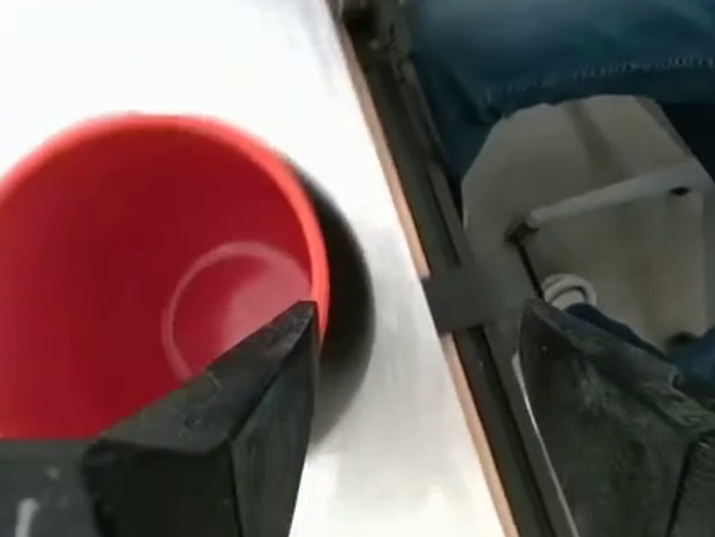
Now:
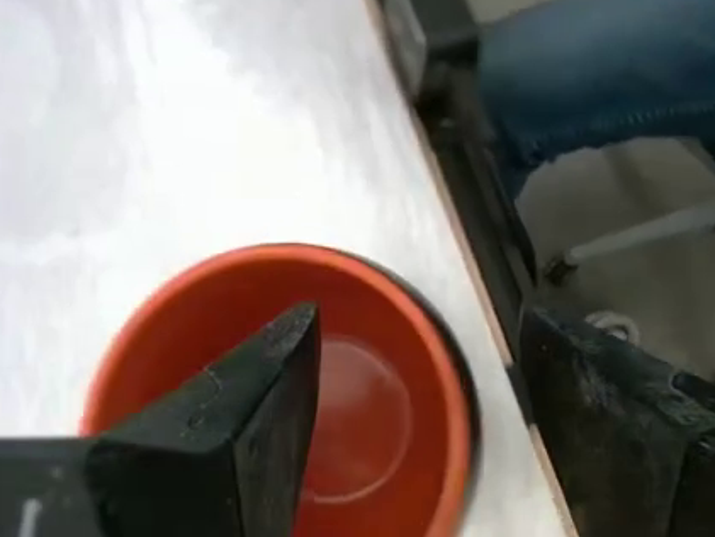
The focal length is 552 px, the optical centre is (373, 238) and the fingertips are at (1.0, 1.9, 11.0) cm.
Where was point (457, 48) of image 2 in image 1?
out of view
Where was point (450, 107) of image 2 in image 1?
[377, 26]
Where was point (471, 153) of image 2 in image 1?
[396, 71]
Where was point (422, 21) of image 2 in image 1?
out of view
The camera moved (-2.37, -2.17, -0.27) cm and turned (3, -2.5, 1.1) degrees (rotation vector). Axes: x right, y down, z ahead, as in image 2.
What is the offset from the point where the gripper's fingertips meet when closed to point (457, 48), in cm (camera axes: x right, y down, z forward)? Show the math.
Match in image 1: out of view, so can't triangulate
Estimated depth ≈ 22.3 cm
Right of the camera = (x - centre x) * depth / focal length = (457 - 373) * 22.3 / 552 = 3.4 cm
Down from the camera = (y - centre y) * depth / focal length = (48 - 238) * 22.3 / 552 = -7.7 cm
From the fingertips = (right, down, depth) - fingertips = (3.4, -7.7, 22.3) - (1.0, 1.9, 11.0) = (2.4, -9.6, 11.3) cm
If I closed now, would that point be between the fingertips? no
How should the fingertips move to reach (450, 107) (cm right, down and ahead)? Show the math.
Match in image 1: (377, 26)
Lens distortion: small
Corrected for the turn = (377, 26) rotated by (-3, 2.5, -1.1) degrees = (397, 58)
Parallax in x = 397 - 450 = -53 px
Pixels from centre = 397 - 373 = 24 px
Depth = (focal length * move right - pixels from centre * move ahead) / parallax = (552 * (-2.37) - 24 * (-0.27)) / (-53) = (-1308.24 - (-6.48)) / (-53) = -1301.76 / (-53) = 24.6 cm
Right of the camera = (x - centre x) * depth / focal length = (450 - 373) * 24.6 / 552 = 3.4 cm
Down from the camera = (y - centre y) * depth / focal length = (107 - 238) * 24.6 / 552 = -5.8 cm
From the fingertips = (right, down, depth) - fingertips = (3.4, -5.8, 24.6) - (1.0, 1.9, 11.0) = (2.4, -7.7, 13.6) cm
If I closed now, would that point be between the fingertips? no
